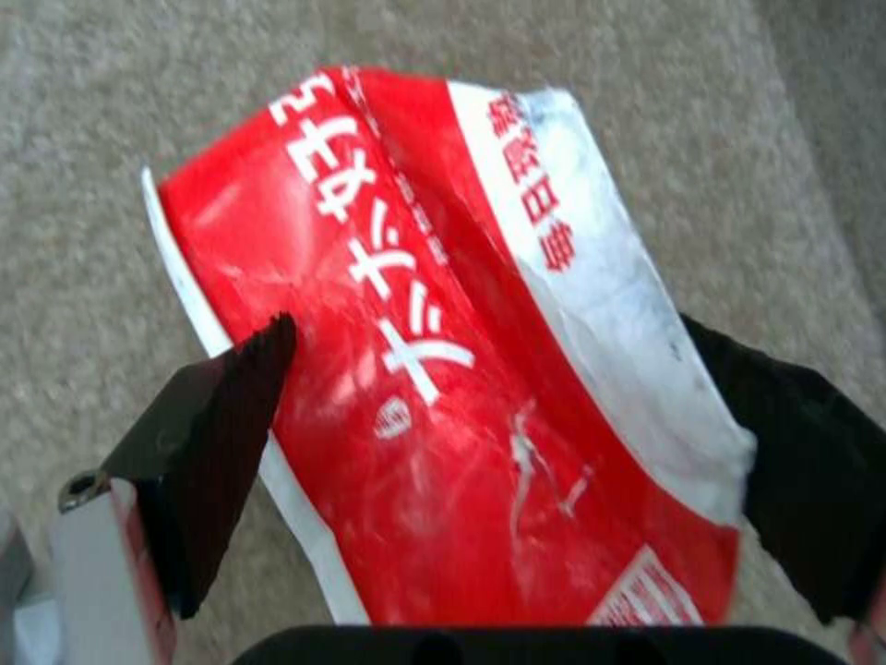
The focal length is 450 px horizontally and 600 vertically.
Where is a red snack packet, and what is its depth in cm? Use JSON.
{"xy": [508, 444], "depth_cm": 12.0}
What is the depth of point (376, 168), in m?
0.121
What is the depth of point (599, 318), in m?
0.106
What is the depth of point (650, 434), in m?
0.104
